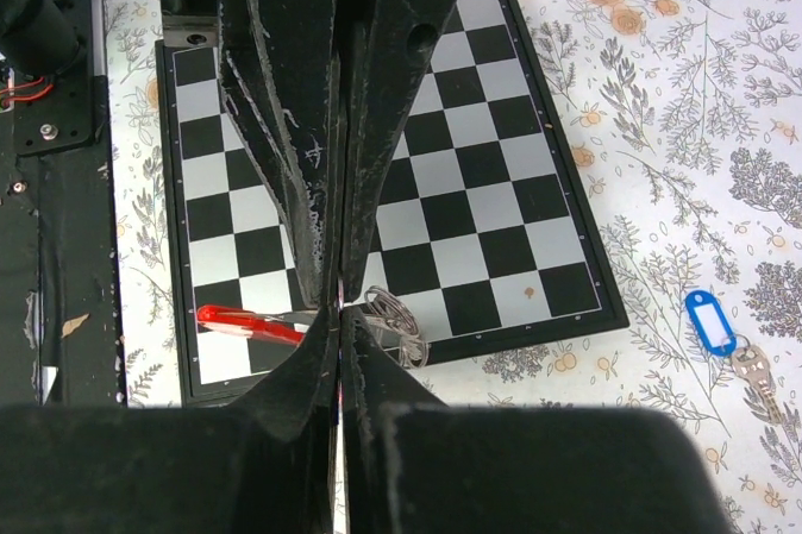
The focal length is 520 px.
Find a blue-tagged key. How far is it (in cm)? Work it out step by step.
Location: (708, 319)
Endpoints: (694, 291), (726, 355)
Apparent size = sqrt((726 - 694)^2 + (355 - 291)^2) = 72 px
True size: about 4.9 cm
Depth = focal length * true size / apparent size = 520 * 4.9 / 72 = 35.4 cm
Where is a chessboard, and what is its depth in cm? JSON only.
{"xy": [488, 255], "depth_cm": 37.6}
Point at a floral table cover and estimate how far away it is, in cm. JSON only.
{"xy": [690, 51], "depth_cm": 43.7}
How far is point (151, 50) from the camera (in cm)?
47.4
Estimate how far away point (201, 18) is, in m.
0.157
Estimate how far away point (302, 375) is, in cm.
9.3
